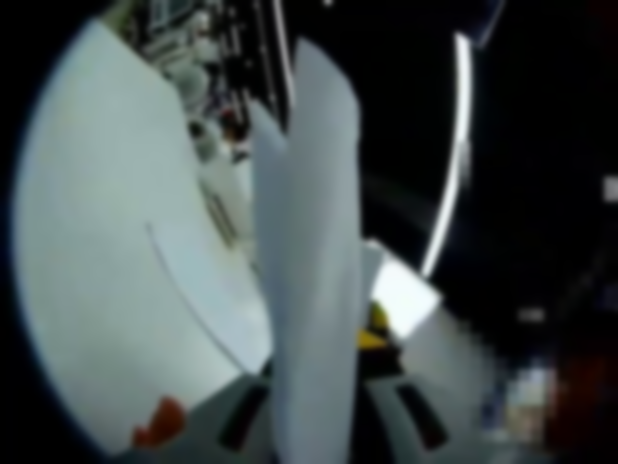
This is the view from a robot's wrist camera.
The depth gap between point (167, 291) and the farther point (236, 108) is 17.1 ft.
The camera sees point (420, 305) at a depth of 8.7 ft.
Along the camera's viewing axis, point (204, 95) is 5.1 ft out.
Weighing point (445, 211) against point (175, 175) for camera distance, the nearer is point (175, 175).
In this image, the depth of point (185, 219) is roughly 1.0 ft.
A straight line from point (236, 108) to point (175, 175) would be 22.9 ft long.
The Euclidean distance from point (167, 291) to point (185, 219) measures 0.7 ft.
